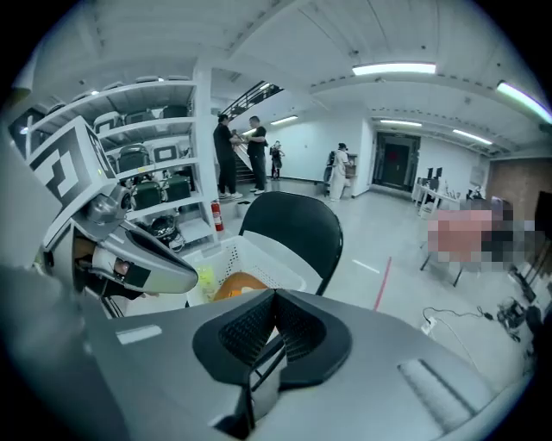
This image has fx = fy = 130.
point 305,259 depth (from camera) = 38 cm
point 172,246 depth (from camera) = 118 cm
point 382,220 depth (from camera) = 208 cm
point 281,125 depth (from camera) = 451 cm
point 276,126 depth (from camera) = 468 cm
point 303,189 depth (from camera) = 369 cm
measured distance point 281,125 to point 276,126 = 29 cm
